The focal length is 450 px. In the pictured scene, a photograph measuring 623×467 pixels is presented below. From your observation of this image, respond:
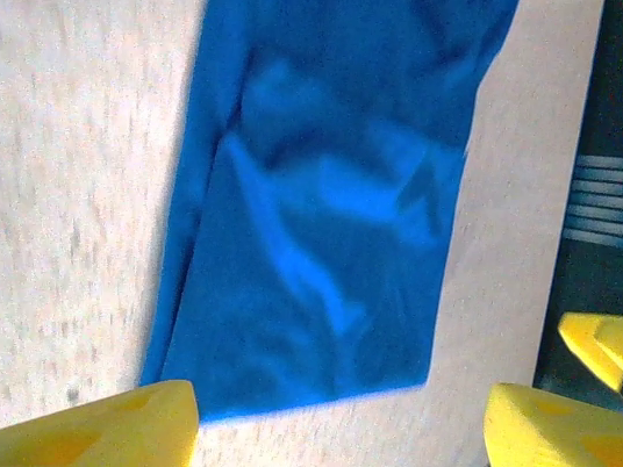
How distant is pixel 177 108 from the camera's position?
0.218 m

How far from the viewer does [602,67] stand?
0.620 m

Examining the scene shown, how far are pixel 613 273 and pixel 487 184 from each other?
32.1 cm

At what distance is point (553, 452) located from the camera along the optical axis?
6.4cm

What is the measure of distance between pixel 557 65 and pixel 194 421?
1.897ft

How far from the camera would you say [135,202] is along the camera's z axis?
0.213 m

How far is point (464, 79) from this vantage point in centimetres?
36.2

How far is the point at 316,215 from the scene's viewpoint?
27.8 centimetres

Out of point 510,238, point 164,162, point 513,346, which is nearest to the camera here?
point 164,162

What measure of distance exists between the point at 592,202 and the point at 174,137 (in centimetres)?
63.0

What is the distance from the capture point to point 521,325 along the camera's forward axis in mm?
597

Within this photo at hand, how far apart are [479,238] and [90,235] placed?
37.5cm

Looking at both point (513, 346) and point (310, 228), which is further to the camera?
point (513, 346)

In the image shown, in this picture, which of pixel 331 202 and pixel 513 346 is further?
pixel 513 346

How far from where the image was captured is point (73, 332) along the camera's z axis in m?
0.205

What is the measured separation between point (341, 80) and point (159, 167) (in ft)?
0.402

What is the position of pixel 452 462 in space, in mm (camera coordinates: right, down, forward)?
(168, 274, 525)

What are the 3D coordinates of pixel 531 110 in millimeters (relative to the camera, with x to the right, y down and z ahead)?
(246, -137, 492)

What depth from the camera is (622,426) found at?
0.068m

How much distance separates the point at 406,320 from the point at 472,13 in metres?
0.253

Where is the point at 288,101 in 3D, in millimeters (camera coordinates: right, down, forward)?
(-12, -73, 252)

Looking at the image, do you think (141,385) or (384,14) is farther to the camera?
(384,14)

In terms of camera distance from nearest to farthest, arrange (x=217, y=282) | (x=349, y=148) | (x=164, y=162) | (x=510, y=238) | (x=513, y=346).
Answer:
(x=164, y=162) → (x=217, y=282) → (x=349, y=148) → (x=510, y=238) → (x=513, y=346)
